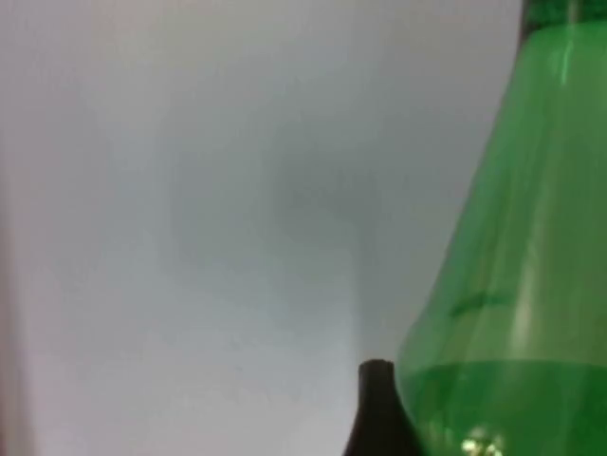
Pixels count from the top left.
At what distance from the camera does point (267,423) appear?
Approximately 188 mm.
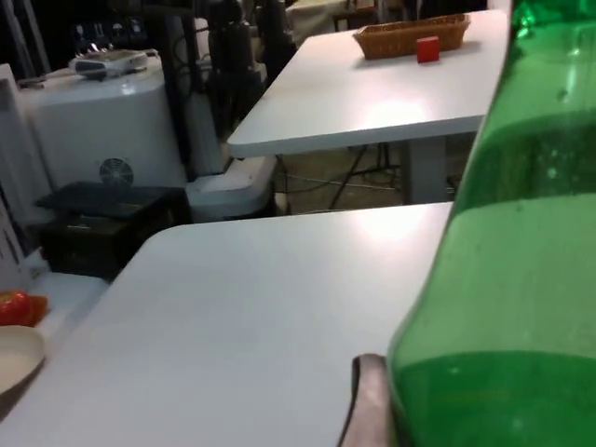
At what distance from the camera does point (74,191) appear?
Approximately 1407 mm.
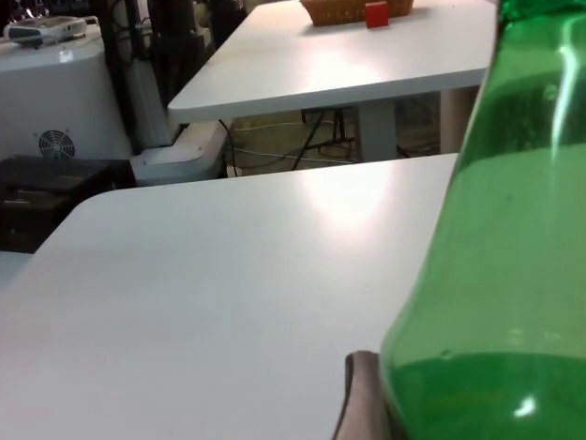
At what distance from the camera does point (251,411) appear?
Approximately 306 mm.
